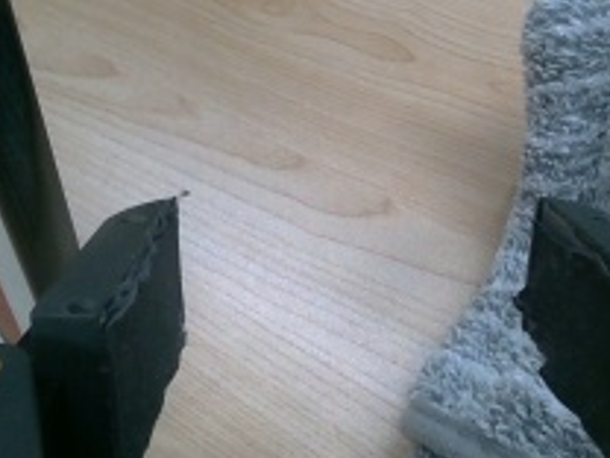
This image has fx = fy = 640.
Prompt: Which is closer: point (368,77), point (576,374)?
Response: That would be point (576,374).

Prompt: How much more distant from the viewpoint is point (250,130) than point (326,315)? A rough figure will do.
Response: Point (250,130) sits 0.03 m further back.

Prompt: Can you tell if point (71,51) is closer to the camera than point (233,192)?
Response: Nope

